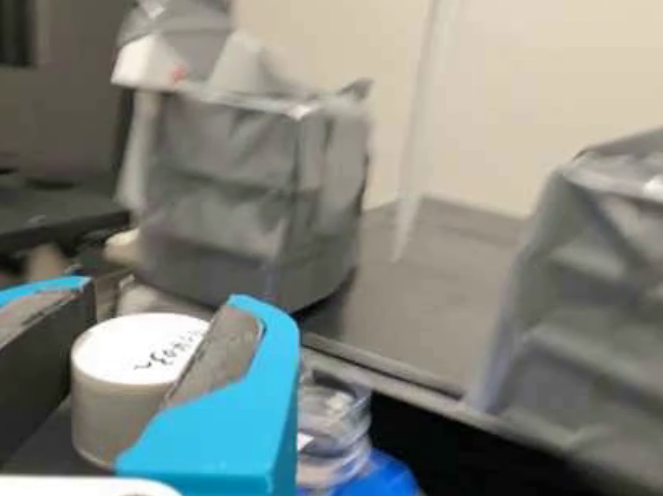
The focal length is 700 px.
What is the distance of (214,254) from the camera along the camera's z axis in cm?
37.0

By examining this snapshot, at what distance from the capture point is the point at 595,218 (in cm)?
25.9

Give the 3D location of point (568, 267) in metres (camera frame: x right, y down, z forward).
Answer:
(0.091, 0.007, 0.268)

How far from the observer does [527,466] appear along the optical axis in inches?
12.49

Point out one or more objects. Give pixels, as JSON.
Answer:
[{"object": "round white cap", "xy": [138, 380]}]

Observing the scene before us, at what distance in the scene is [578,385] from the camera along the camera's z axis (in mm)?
275

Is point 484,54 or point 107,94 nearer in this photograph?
point 484,54

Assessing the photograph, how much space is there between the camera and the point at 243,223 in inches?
14.18

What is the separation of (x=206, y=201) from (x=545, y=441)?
20.2cm

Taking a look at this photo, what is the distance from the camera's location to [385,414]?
1.142ft

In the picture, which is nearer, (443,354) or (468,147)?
(443,354)

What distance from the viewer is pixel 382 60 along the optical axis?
0.872 meters

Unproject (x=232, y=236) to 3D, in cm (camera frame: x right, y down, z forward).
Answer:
(-5.1, -0.6, 36.4)

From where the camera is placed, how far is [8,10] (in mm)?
456

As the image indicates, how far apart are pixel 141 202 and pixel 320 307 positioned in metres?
0.117

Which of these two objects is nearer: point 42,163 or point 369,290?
point 369,290

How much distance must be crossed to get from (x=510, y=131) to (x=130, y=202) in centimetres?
53.2

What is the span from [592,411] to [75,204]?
13.20 inches
